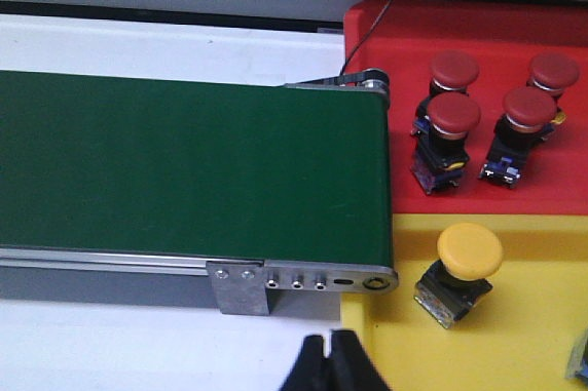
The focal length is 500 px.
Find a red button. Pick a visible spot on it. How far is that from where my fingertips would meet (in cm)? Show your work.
Where the fingertips would meet: pixel (338, 373), depth ≈ 11.7 cm
Red button: pixel (453, 112), depth ≈ 35.7 cm
Ahead = object depth − fingertip depth = 35.7 − 11.7 = 24.0 cm
Right of the fingertips ≈ 8.7 cm
Down from the fingertips ≈ -11.8 cm
Total distance = √(ahead² + right² + down²) = √(24.0² + 8.7² + (-11.8)²) = 28.1 cm
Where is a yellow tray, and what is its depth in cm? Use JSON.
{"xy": [483, 382], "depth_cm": 32.8}
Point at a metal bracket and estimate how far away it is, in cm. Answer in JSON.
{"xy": [239, 281], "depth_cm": 31.0}
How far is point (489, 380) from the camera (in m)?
0.329
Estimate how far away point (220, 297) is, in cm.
33.0
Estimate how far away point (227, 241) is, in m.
0.301
